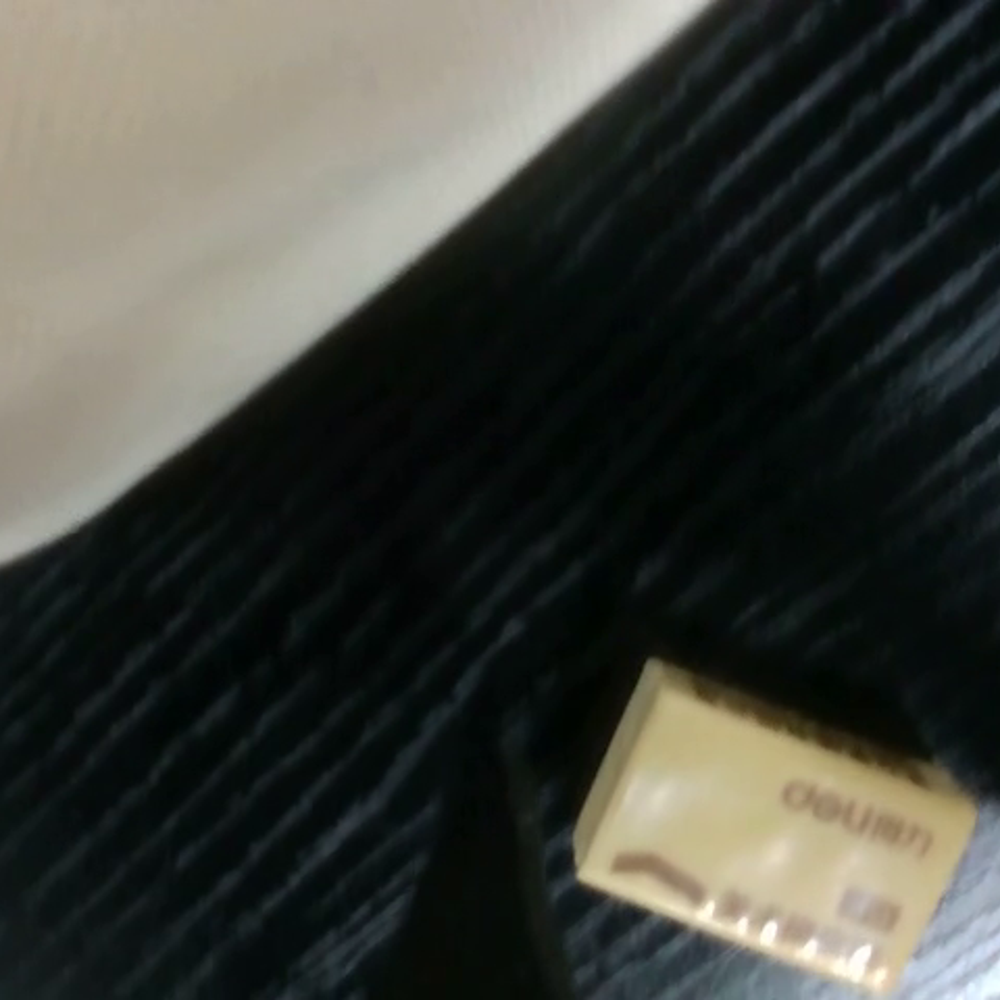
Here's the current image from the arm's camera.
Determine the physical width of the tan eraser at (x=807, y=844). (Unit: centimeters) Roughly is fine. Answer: ~2 centimeters.
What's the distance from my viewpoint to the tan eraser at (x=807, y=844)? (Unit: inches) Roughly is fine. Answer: ~5 inches.
